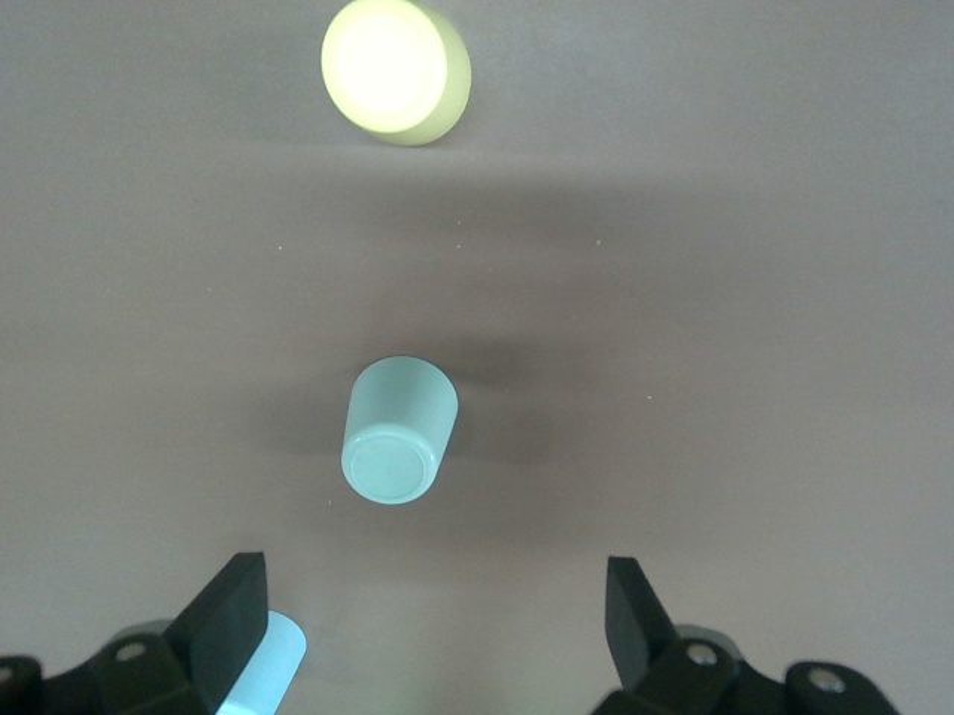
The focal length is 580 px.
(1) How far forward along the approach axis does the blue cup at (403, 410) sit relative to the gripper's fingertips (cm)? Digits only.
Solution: 18.5
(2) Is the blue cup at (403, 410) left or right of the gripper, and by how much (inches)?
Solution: left by 1.3
